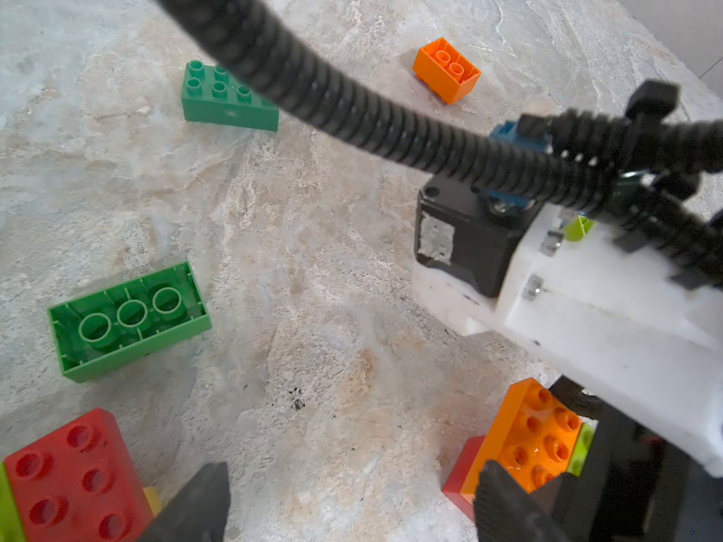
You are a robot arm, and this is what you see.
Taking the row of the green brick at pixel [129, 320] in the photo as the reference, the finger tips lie below it.
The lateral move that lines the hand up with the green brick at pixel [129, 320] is 4.3 inches left.
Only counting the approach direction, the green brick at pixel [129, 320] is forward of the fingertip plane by 3.5 inches.
